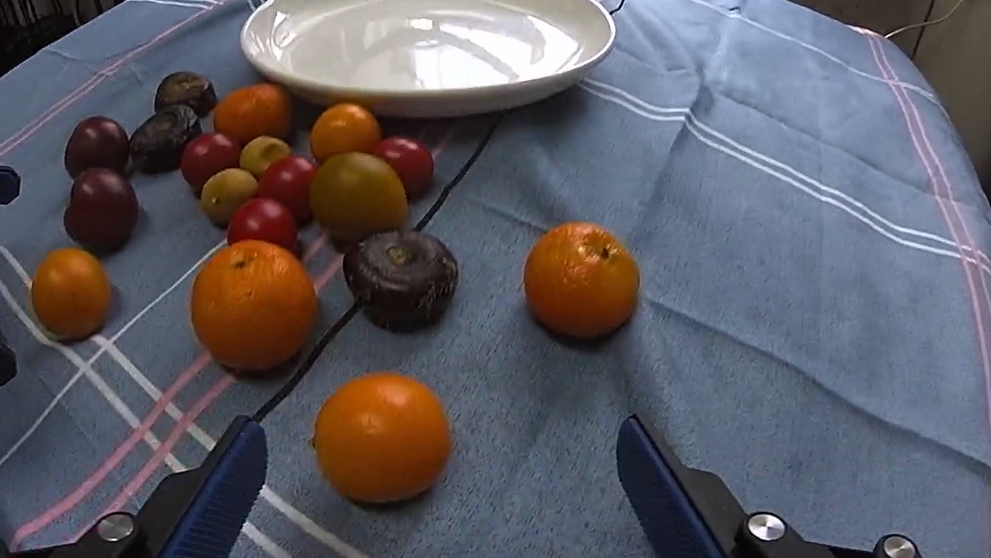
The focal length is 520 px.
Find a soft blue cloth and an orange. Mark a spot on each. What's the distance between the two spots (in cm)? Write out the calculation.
Soft blue cloth: pixel (737, 214), depth ≈ 23.7 cm
Orange: pixel (382, 436), depth ≈ 13.2 cm
Gap in the image plane ≈ 18.4 cm
Depth gap = 23.7 - 13.2 = 10.5 cm
Total distance = √(gap in the image plane² + depth gap²) = √(18.4² + 10.5²) = 21.2 cm
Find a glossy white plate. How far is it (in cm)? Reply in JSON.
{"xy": [289, 41], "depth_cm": 34.2}
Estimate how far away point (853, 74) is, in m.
0.380
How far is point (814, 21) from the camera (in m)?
0.482
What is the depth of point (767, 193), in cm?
25.1
